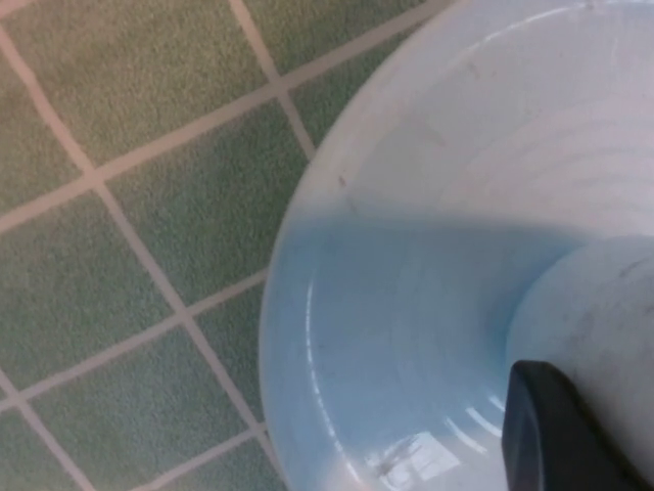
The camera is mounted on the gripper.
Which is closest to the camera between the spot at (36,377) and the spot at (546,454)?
spot at (546,454)
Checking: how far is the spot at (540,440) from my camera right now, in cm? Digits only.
9.0
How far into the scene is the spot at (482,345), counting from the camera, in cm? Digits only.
16.7
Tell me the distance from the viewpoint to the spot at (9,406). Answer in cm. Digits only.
17.3
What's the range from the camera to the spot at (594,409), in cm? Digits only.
10.0
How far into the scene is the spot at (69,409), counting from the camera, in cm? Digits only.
17.6
